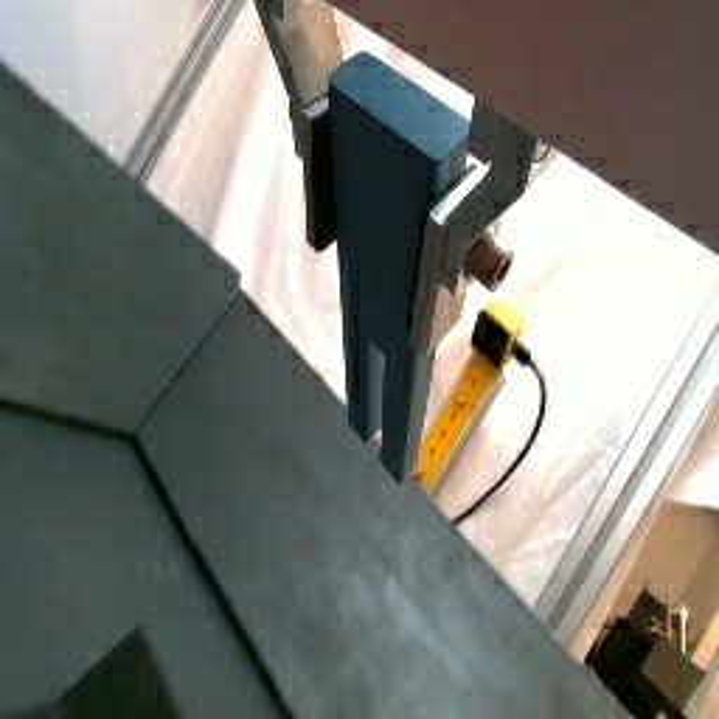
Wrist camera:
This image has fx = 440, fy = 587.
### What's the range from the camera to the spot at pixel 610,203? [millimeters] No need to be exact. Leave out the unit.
545

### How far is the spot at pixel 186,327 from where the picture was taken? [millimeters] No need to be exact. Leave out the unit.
519

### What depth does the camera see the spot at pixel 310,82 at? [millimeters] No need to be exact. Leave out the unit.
127

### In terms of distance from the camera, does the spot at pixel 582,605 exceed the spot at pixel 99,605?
Yes.

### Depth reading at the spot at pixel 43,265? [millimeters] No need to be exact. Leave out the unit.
373

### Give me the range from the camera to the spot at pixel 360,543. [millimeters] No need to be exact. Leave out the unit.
405

